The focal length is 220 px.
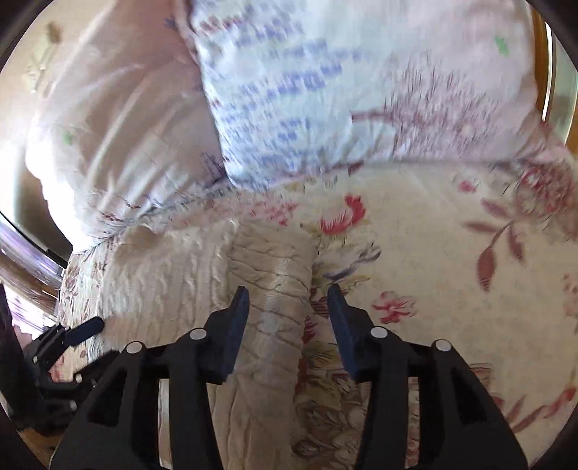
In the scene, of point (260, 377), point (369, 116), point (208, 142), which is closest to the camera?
point (260, 377)

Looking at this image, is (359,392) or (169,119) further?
(169,119)

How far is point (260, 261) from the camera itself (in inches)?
5.02

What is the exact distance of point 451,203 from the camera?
0.426ft

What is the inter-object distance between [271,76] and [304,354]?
19.5cm

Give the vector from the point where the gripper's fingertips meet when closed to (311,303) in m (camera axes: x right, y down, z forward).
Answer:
(0.014, 0.007, 0.005)

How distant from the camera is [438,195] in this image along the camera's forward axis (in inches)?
5.42

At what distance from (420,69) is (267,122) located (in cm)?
13.0

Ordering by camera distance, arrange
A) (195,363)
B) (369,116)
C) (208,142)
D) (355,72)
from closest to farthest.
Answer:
(195,363)
(355,72)
(369,116)
(208,142)

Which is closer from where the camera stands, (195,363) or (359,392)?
(195,363)

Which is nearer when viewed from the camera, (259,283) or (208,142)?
(259,283)

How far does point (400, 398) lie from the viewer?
4.0 centimetres

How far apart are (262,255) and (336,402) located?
0.324 ft

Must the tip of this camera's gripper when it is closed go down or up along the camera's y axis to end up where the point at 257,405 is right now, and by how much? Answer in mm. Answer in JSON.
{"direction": "down", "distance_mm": 46}

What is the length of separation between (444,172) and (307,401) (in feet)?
0.658

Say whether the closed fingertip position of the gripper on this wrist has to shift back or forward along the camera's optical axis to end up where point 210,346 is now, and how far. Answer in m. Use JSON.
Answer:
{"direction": "back", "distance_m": 0.061}

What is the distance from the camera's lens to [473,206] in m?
0.122

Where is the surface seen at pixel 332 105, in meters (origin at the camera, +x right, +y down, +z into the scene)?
(0.033, -0.096, 0.142)

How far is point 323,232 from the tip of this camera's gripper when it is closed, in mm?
55

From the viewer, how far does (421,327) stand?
0.097m

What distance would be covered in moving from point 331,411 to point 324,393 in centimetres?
1.3

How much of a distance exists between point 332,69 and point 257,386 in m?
0.199

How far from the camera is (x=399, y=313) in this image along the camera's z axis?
108 mm

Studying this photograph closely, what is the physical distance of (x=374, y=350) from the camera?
0.062 m

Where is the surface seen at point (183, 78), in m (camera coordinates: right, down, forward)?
(-0.108, -0.161, 0.167)

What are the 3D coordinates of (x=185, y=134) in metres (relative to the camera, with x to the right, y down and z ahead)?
(-0.111, -0.108, 0.203)

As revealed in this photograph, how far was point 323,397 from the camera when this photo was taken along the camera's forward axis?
10.1 cm
